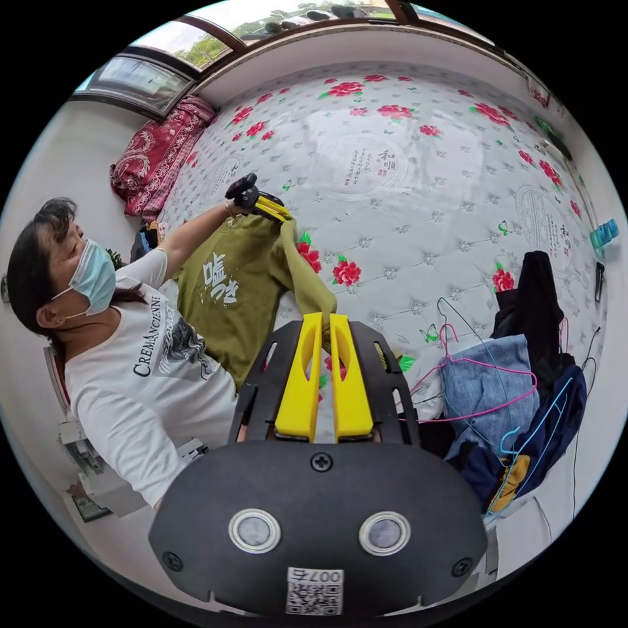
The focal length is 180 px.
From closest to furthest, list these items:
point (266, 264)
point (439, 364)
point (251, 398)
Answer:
point (251, 398)
point (439, 364)
point (266, 264)

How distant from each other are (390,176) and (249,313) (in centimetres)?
55.1

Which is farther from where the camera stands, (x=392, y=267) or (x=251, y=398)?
(x=392, y=267)

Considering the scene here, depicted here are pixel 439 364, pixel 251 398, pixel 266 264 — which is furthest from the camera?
pixel 266 264

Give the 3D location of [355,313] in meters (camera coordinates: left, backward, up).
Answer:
(-0.093, -0.418, 0.017)

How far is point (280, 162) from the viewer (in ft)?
1.614

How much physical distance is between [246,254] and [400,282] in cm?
44.7

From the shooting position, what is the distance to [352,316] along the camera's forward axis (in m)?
0.421

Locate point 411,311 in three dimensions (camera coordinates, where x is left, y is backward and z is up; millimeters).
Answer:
(-210, -369, 21)

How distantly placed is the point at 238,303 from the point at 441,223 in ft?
1.959

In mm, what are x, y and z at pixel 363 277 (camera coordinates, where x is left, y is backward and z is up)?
(-111, -409, 102)

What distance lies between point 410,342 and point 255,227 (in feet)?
1.757

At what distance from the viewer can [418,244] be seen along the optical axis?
0.355 metres

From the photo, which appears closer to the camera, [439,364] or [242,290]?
[439,364]

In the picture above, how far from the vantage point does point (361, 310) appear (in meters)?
0.412

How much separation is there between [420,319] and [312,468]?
15.60 inches

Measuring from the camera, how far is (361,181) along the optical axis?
39.7 centimetres

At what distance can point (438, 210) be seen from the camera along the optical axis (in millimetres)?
328

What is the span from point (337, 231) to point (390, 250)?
5.62 inches

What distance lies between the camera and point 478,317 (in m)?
0.306

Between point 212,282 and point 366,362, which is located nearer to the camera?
point 366,362

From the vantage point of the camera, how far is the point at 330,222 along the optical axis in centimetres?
43.5

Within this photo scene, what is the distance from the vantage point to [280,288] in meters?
0.491
